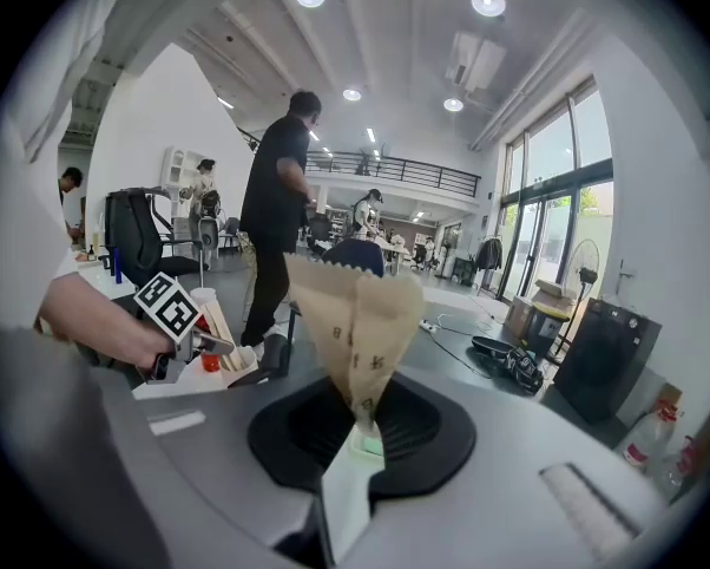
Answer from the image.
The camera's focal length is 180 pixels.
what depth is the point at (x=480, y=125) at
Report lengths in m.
I'd say 3.70 m.
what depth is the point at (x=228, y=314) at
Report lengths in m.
I'd say 1.56 m.
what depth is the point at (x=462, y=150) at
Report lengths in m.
I'd say 4.59 m.
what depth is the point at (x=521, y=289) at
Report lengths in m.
I'd say 2.75 m.
